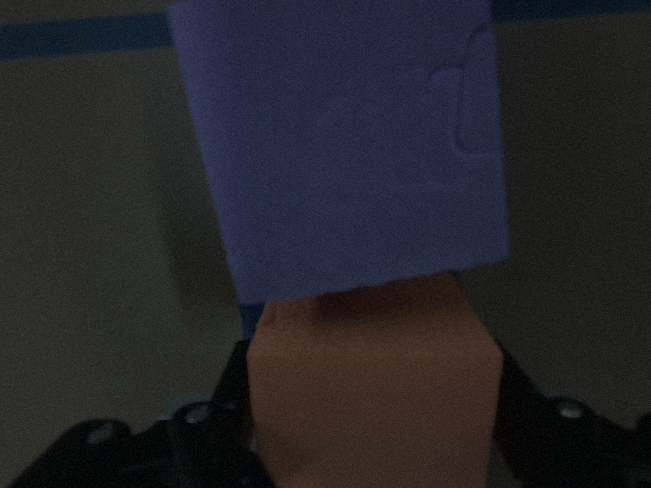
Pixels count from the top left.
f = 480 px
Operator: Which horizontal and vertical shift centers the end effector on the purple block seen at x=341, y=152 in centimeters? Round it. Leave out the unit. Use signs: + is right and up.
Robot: -1, 7
